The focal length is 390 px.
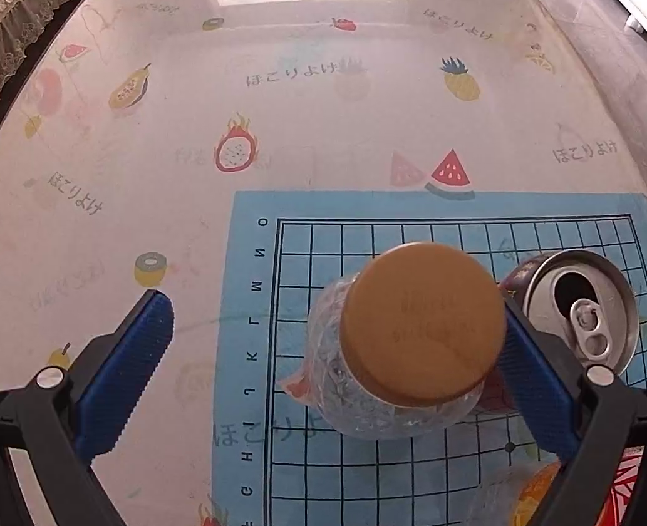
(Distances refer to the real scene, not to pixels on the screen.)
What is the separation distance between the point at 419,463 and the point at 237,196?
216 millimetres

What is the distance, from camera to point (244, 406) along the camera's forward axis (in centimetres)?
21.7

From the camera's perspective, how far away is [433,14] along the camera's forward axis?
0.352 metres

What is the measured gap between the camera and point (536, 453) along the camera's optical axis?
0.642 ft

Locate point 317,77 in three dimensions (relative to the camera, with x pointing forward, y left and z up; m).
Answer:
(0.314, 0.006, 0.163)

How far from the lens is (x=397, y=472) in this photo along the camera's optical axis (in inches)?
7.86

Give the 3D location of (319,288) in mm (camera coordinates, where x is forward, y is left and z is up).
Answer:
(243, 2, -16)

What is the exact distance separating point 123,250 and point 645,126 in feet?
4.486

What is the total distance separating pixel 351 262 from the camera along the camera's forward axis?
9.84 inches

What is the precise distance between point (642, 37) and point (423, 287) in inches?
77.36

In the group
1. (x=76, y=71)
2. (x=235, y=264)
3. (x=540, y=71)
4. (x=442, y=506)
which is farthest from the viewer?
(x=76, y=71)

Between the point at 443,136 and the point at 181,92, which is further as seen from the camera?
the point at 181,92

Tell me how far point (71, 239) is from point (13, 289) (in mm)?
73

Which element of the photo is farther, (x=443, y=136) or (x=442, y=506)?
(x=443, y=136)

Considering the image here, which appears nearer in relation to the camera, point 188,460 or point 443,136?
point 188,460

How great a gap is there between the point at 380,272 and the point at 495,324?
30 millimetres

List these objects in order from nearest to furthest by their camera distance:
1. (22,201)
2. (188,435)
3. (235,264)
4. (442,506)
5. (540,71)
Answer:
(442,506) → (188,435) → (235,264) → (22,201) → (540,71)

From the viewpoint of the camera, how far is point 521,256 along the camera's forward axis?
24.5 centimetres

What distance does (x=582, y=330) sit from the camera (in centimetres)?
11.3

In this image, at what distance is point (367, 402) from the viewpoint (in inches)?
4.11

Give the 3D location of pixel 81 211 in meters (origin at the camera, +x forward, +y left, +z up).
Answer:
(0.271, 0.199, 0.034)

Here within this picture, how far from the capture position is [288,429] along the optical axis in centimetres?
21.2

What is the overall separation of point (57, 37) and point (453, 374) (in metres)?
0.606
